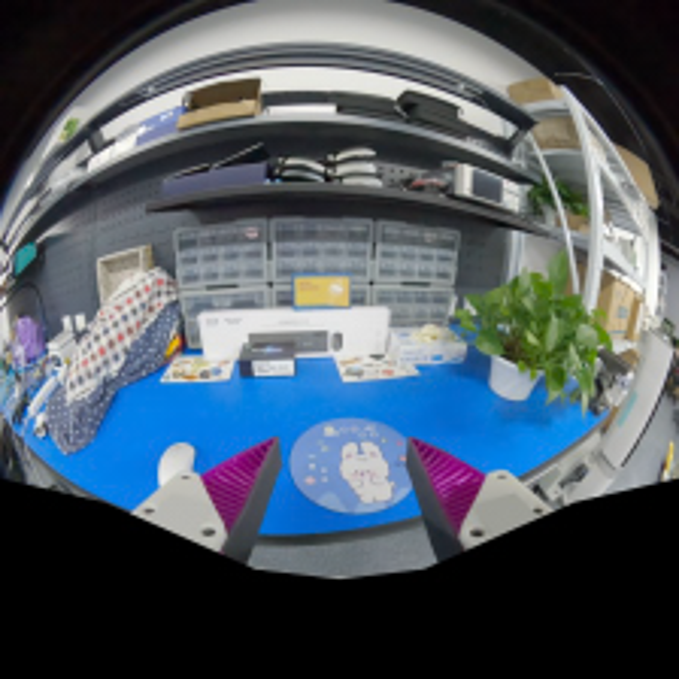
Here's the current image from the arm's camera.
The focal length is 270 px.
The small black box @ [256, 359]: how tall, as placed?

5.3 centimetres

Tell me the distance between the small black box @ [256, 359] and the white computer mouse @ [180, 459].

32.4 centimetres

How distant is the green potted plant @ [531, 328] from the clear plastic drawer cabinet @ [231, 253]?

77.1 centimetres

